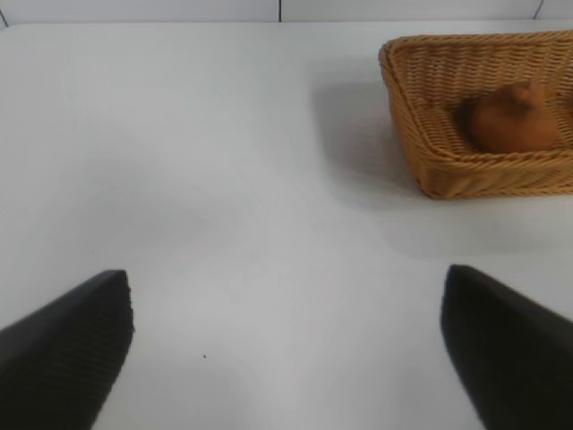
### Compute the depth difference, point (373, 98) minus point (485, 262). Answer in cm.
14.8 centimeters.

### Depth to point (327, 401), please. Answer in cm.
35.1 centimeters.

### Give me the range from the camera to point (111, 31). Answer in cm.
65.9 centimeters.

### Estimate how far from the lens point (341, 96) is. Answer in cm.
58.6 centimeters.

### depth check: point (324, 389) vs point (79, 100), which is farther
Point (79, 100).

